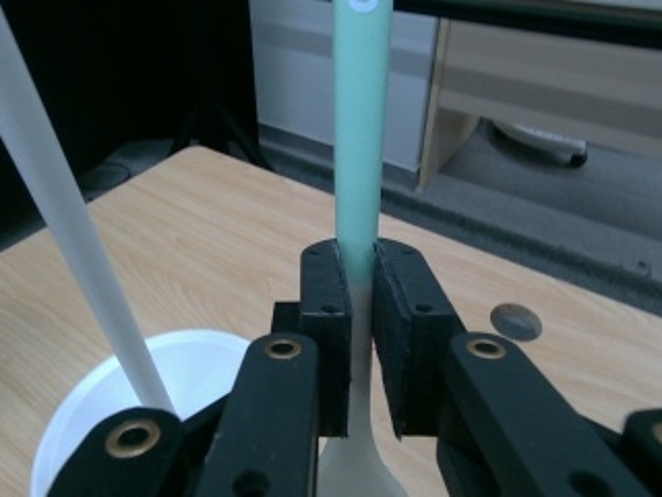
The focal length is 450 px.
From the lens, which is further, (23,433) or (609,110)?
(609,110)

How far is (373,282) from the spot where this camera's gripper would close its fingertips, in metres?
0.008

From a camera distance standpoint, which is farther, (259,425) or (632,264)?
(632,264)

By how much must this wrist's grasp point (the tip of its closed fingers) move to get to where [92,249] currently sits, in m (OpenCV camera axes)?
(-0.122, -0.008, 0.103)

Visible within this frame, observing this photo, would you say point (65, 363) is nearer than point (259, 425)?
No

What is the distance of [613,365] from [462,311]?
0.137 meters

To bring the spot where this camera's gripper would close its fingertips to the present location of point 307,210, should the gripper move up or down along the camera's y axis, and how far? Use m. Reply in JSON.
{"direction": "up", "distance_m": 0.058}

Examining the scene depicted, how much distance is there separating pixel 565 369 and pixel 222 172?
497mm

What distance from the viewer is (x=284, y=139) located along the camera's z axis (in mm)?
1858

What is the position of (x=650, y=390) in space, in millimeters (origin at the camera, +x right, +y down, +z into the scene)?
(273, 121, 389)

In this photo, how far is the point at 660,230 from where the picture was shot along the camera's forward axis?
4.961 feet

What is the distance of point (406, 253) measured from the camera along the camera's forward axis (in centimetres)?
9.8

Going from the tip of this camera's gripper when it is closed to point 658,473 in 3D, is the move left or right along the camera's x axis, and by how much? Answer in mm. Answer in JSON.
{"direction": "right", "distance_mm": 32}

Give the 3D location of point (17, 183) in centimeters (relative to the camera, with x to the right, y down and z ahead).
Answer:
(-101.7, -21.2, 141.3)

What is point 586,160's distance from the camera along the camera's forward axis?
184.3cm

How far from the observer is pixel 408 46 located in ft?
4.557

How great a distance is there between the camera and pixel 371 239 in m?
0.100

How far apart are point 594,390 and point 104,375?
1.396ft

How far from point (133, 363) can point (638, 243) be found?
1.639 m

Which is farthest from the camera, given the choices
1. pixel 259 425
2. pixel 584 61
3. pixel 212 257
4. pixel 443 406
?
pixel 584 61

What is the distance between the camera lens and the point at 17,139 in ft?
0.563

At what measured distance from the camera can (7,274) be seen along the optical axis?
0.495 metres

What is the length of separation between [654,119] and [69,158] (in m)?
1.806

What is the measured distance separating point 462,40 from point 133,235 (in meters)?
1.168

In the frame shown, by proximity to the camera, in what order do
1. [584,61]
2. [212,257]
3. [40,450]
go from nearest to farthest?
[40,450] < [212,257] < [584,61]

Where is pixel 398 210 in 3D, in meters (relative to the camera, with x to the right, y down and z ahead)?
(0.236, -0.136, 1.600)

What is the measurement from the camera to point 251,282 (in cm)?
48.8
